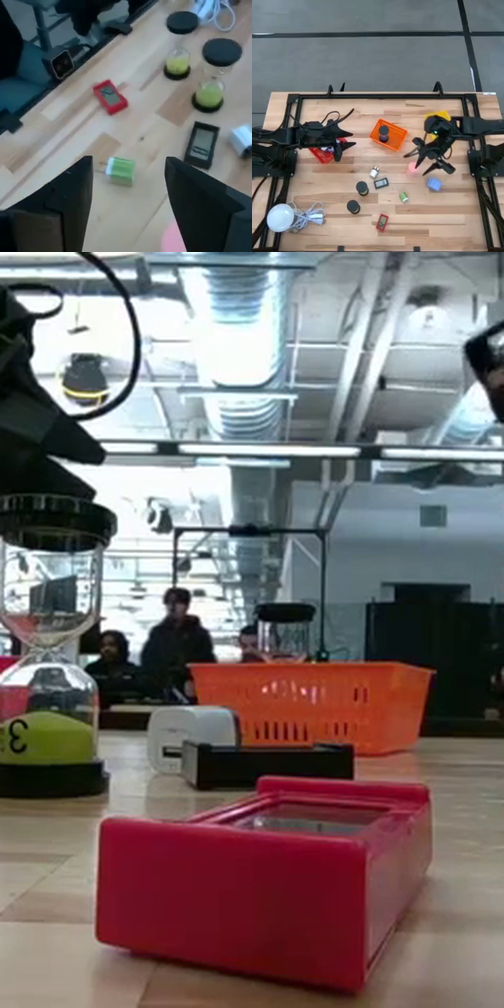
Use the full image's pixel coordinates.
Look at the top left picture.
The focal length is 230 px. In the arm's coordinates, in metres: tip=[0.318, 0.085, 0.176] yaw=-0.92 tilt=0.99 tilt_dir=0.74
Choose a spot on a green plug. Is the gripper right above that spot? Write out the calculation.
Green plug: pixel (120, 170)
Going straight down, the gripper lands at: (138, 239)
Offset right in the picture ≈ -0.016 m
Offset up in the picture ≈ 0.074 m
Picture right, in the arm's axes = (cos(yaw), sin(yaw)) = (cos(-0.92), sin(-0.92)) = (0.606, -0.796)
Picture up, in the arm's axes = (-sin(yaw), cos(yaw)) = (0.796, 0.606)
Move = offset right * picture right + offset up * picture up = -0.016 * (0.606, -0.796) + 0.074 * (0.796, 0.606) = (0.049, 0.058) m
New position = tip + move = (0.318, 0.085) + (0.049, 0.058) = (0.367, 0.143) m
Distance to move = sqrt(0.049^2 + 0.058^2) = 0.076 m
Lined up (within 0.02 m)? 0.076 >= 0.02, so no
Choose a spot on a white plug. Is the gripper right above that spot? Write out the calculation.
White plug: pixel (248, 140)
Going straight down, the gripper lands at: (138, 239)
Offset right in the picture ≈ 0.144 m
Offset up in the picture ≈ 0.104 m
Picture right, in the arm's axes = (cos(yaw), sin(yaw)) = (cos(-0.92), sin(-0.92)) = (0.606, -0.796)
Picture up, in the arm's axes = (-sin(yaw), cos(yaw)) = (0.796, 0.606)
Move = offset right * picture right + offset up * picture up = 0.144 * (0.606, -0.796) + 0.104 * (0.796, 0.606) = (0.170, -0.052) m
New position = tip + move = (0.318, 0.085) + (0.170, -0.052) = (0.488, 0.033) m
Distance to move = sqrt(0.170^2 + (-0.052)^2) = 0.178 m
Lined up (within 0.02 m)? 0.178 >= 0.02, so no
